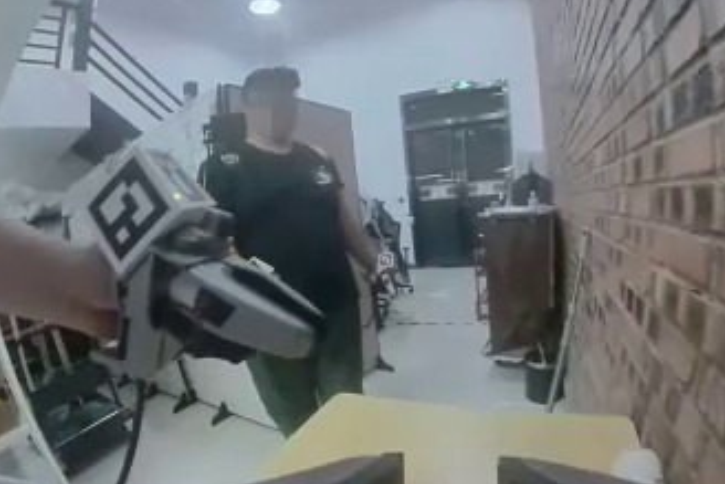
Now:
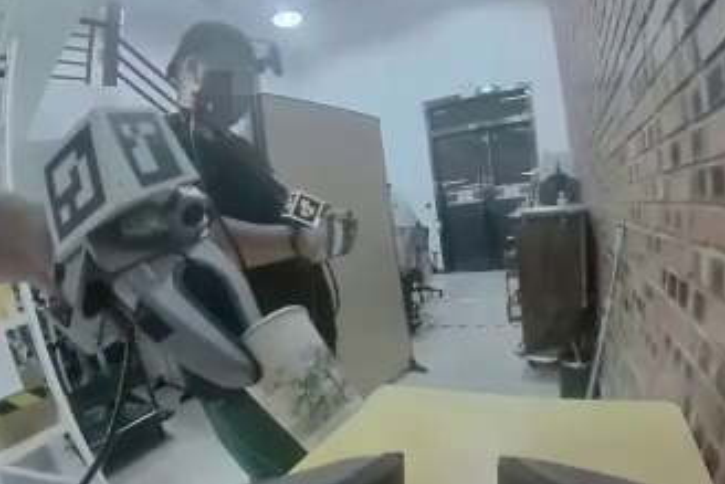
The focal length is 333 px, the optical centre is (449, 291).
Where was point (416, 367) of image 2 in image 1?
[383, 366]
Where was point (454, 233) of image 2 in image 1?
[426, 228]
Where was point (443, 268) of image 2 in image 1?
[414, 263]
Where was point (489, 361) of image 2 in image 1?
[456, 361]
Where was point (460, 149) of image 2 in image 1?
[435, 143]
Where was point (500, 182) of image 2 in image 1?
[474, 178]
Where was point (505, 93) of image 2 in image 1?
[482, 90]
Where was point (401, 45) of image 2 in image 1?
[379, 37]
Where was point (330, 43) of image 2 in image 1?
[307, 31]
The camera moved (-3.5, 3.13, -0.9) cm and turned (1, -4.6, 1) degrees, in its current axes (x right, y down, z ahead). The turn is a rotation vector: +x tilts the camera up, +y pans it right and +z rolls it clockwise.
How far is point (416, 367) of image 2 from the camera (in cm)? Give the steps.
Same point in image 1: (383, 366)
Lens distortion: small
Corrected for the turn = (383, 366) rotated by (-1, 4.6, -1) degrees = (412, 372)
Disparity in y = 372 − 367 = 5 px, too small to triangulate
Depth by eye ≈ 242.3 cm
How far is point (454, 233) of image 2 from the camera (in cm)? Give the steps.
Same point in image 1: (426, 228)
Lens distortion: small
Corrected for the turn = (426, 228) rotated by (-1, 4.6, -1) degrees = (452, 234)
Disparity in x = 452 − 454 = -2 px, too small to triangulate
Depth by eye ≈ 557.9 cm
